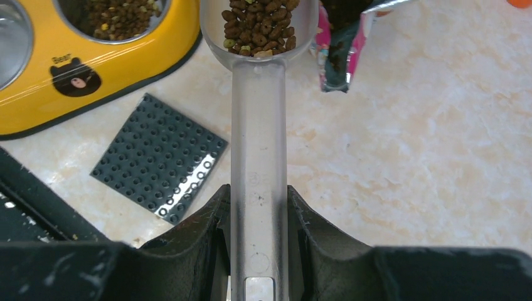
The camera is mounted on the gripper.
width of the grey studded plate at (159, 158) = 12.5 cm
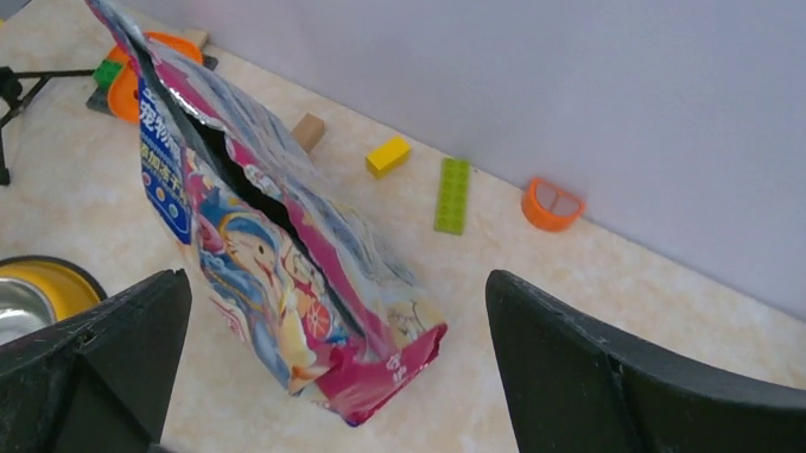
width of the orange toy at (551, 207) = 6.1 cm
